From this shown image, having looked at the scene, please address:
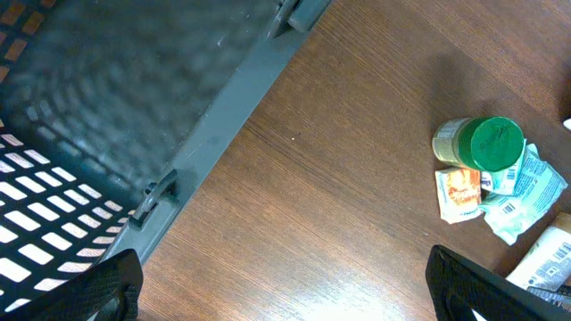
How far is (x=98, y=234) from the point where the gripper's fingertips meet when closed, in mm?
274

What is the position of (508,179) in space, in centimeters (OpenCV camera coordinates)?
(29.7, 2.5, 38.4)

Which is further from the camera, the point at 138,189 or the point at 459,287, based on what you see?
the point at 138,189

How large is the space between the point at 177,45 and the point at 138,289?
33.1 centimetres

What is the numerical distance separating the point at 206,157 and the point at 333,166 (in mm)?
298

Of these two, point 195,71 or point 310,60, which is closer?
point 195,71

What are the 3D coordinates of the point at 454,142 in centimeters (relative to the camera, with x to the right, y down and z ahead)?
(21.3, -2.4, 36.5)

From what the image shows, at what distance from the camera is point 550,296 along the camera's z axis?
0.41 meters

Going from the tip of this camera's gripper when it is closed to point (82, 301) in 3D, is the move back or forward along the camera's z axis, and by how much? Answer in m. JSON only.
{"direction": "back", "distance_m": 0.027}

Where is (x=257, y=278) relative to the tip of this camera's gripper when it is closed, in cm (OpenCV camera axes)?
(-4.2, 13.9, 33.0)

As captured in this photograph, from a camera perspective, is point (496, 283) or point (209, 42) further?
point (209, 42)

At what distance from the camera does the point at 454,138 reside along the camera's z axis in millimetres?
366

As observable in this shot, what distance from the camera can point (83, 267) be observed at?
0.24 m

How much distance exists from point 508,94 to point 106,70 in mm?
552

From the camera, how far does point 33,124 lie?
35.1cm

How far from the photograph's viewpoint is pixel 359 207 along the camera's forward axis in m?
0.42

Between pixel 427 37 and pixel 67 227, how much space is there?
0.49 m

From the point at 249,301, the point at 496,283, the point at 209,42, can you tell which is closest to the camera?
the point at 496,283

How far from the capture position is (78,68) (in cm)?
35.1

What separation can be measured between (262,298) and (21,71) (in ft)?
1.40

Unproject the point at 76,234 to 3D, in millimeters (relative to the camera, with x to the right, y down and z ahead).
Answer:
(-200, 70, 273)

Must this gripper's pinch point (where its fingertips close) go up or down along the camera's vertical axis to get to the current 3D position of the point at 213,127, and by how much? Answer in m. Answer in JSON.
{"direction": "up", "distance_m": 0.049}

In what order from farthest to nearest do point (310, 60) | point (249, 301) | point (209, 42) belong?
1. point (249, 301)
2. point (310, 60)
3. point (209, 42)

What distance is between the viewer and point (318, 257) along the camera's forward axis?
16.85 inches

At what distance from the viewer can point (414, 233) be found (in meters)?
0.43

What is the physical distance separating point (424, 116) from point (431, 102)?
2.2 centimetres

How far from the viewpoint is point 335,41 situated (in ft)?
1.30
